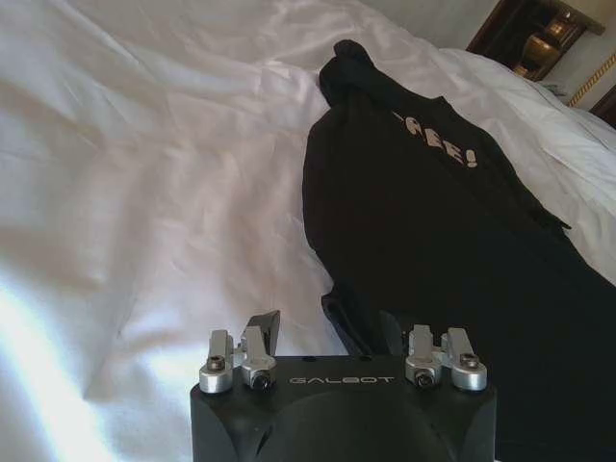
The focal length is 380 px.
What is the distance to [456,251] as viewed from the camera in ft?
1.218

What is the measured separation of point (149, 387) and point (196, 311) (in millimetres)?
45

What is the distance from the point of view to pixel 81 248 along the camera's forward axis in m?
0.203

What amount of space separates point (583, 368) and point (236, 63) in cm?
47.4

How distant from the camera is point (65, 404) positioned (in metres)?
0.163

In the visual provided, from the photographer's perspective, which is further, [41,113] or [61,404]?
[41,113]

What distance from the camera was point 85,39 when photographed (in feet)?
0.977

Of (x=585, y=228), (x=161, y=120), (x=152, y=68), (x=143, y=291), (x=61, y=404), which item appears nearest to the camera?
(x=61, y=404)

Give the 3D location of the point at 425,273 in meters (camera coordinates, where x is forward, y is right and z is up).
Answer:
(0.328, 0.101, -0.033)

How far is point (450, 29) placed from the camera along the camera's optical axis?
3393 mm

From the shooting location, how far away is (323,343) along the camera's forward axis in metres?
0.238

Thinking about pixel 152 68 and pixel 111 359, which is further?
pixel 152 68

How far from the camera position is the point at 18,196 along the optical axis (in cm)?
19.9

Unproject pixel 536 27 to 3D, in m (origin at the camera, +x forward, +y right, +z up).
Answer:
(3.115, 1.879, 1.728)

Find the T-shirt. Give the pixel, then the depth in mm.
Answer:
[423, 220], 376 mm

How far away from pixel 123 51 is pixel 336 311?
0.286 metres

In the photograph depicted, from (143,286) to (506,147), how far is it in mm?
829

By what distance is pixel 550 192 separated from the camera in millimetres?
717
